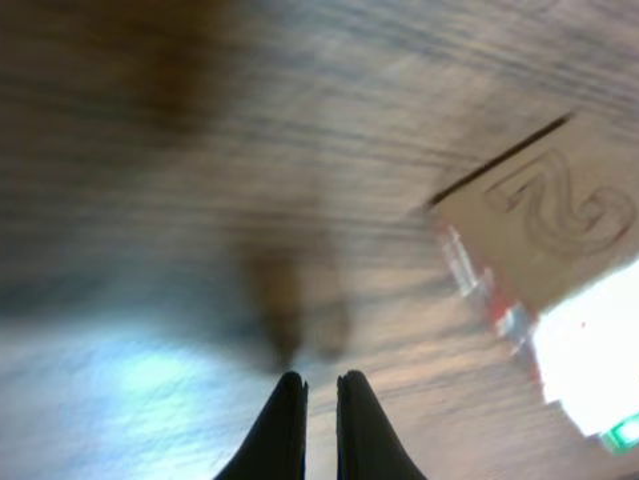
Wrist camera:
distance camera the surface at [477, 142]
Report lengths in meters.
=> about 0.074m
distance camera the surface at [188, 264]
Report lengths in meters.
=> about 0.071m
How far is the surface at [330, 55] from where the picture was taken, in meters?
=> about 0.057m
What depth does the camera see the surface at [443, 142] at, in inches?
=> about 2.8in
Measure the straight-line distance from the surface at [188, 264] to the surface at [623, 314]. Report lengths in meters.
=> about 0.068m
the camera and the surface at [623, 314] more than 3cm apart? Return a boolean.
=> true
